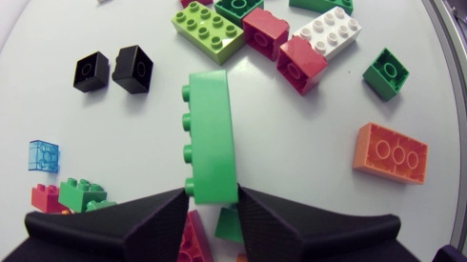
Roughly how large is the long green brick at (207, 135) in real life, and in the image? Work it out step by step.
Real size ~ 6.9 cm
Edge pixels: (203, 73), (212, 204)
Size in pixels = sqrt((212 - 203)**2 + (204 - 73)**2) = 131 px
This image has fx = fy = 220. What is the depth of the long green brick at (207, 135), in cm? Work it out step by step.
Depth = focal length * real size / size in pixels = 220 * 6.9 / 131 = 11.6 cm
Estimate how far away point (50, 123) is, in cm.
20.7
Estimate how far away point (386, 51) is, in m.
0.13
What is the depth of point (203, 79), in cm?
11.6
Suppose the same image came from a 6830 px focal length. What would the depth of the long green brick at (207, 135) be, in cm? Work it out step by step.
Depth = focal length * real size / size in pixels = 6830 * 6.9 / 131 = 359.7 cm
